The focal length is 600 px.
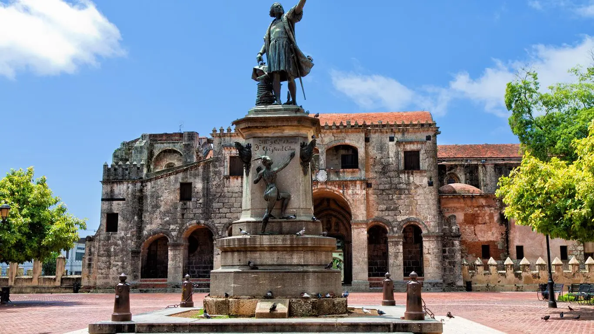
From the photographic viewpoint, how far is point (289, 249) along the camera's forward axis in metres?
11.4

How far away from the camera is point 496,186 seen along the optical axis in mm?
42719

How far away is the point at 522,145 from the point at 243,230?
1200 inches

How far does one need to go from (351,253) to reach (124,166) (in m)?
14.7

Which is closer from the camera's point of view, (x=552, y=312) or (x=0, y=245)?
(x=552, y=312)

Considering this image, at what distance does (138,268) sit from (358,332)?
27.4m

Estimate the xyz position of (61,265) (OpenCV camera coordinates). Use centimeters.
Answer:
(-1381, 581, 3509)

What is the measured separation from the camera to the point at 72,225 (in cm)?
2539

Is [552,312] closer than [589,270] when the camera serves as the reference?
Yes

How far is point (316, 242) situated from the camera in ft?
37.6

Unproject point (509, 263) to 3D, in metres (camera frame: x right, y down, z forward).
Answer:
(11.39, 5.18, 31.95)

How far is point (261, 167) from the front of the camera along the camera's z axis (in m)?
12.0

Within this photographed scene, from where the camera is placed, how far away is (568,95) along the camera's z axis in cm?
3691

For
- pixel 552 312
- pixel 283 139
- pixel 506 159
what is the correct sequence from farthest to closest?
pixel 506 159 > pixel 552 312 > pixel 283 139

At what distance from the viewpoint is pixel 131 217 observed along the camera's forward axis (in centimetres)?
3544

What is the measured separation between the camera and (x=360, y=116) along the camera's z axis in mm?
38469

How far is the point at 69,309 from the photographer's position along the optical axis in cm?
2059

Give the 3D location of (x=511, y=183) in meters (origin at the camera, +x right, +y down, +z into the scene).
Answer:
(7.12, 0.56, 19.81)

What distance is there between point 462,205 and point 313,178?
956 centimetres

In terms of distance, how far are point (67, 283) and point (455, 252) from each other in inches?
885

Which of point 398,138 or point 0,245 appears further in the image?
point 398,138

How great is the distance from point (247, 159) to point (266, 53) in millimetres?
2560

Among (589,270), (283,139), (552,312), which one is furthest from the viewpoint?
(589,270)
